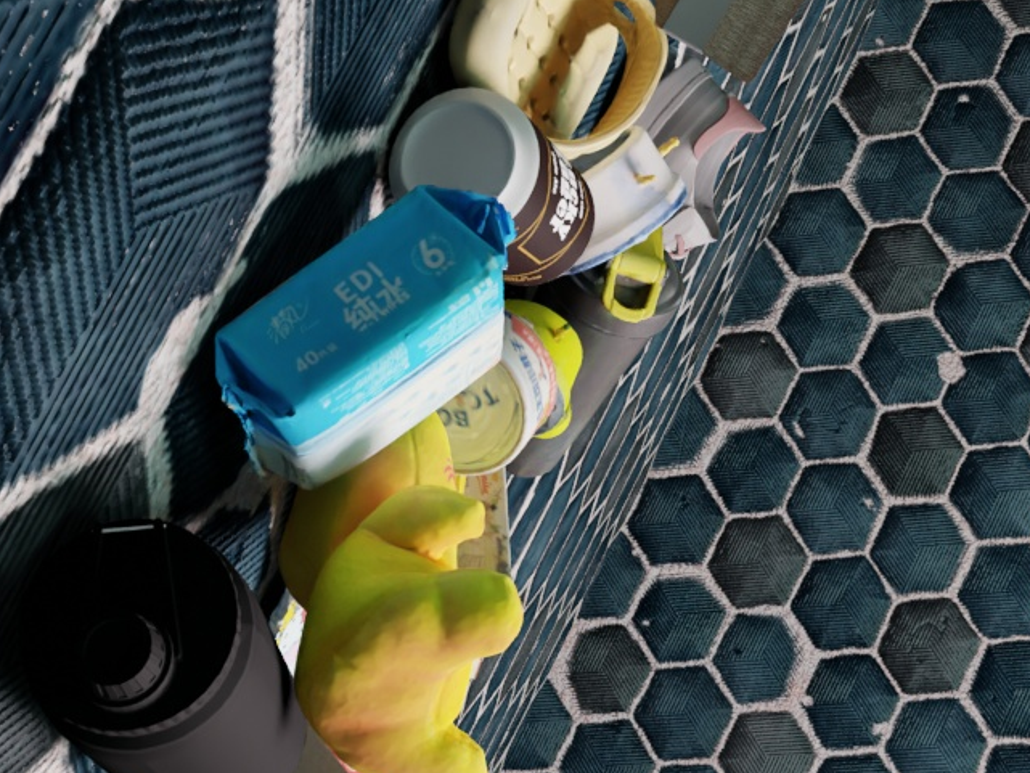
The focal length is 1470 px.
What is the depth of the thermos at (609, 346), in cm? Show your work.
Edges: (667, 254), (509, 471)
True size across the view ≈ 18.8 cm
Size in pixels = √((667 − 509)² + (471 − 254)²) = 268 px
Depth = focal length × true size ÷ size in pixels = 1470 × 18.8 ÷ 268 = 103.1 cm
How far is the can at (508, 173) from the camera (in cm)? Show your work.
Edges: (407, 118), (583, 252)
True size across the view ≈ 10.7 cm
Size in pixels = √((583 − 407)² + (252 − 118)²) = 221 px
Depth = focal length × true size ÷ size in pixels = 1470 × 10.7 ÷ 221 = 71.2 cm
